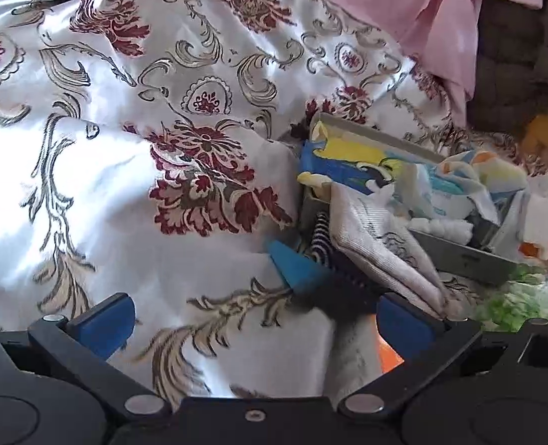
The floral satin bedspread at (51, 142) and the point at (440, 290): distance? 26.3 cm
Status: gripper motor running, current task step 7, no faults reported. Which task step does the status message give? The status message gives task step 7.
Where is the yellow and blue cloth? in the open box
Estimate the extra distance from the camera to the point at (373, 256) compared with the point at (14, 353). 12.4 cm
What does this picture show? A robot gripper with its jaws apart is over a bed with a shiny floral cover, near a pile of clothes and a box of folded fabric.
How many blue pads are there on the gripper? There are two blue pads on the gripper.
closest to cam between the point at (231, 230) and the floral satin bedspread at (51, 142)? the floral satin bedspread at (51, 142)
